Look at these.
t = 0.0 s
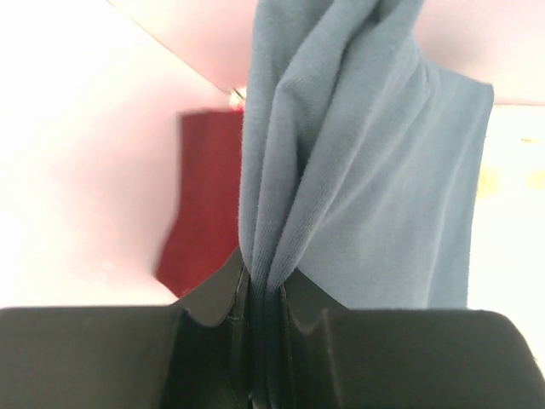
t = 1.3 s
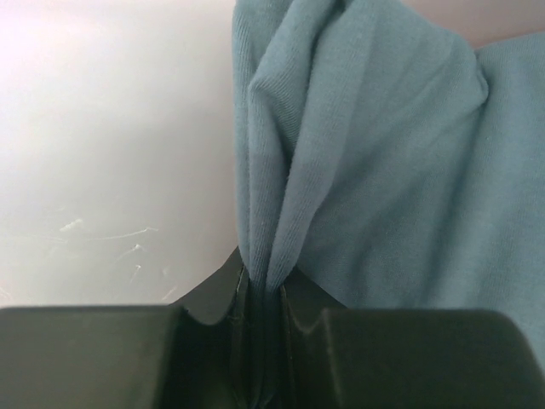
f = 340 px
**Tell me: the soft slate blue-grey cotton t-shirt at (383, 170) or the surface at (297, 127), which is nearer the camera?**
surface at (297, 127)

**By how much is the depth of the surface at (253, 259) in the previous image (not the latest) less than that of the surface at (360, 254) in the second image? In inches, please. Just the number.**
2.0

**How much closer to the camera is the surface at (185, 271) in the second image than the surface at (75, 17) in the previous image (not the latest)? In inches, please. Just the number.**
2.9

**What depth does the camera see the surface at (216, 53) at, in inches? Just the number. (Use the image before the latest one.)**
12.5

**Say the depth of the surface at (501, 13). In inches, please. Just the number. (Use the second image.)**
6.3

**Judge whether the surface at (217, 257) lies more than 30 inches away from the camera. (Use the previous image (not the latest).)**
Nope

